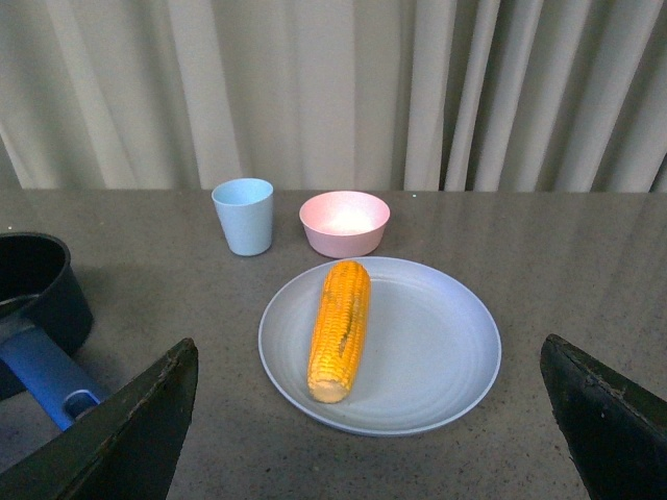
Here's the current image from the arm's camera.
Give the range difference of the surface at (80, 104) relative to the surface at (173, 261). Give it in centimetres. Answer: 11.2
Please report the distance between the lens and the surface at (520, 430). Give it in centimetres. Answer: 33.4
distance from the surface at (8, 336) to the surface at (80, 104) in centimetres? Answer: 47.5
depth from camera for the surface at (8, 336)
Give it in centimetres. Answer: 32.9
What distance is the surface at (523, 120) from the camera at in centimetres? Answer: 64.9
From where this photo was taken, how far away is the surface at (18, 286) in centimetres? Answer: 47.1
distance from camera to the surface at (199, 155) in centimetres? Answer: 70.7
